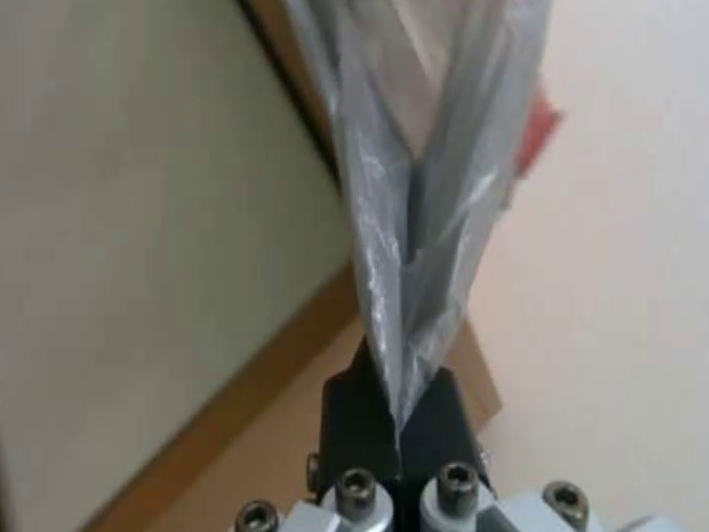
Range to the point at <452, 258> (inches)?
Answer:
About 4 inches from the camera.
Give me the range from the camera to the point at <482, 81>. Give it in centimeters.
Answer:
Somewhere near 11 centimeters.
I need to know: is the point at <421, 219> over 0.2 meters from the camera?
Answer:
No
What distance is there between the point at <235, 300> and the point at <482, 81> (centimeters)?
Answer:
It's about 9 centimeters.
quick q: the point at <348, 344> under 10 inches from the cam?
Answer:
Yes
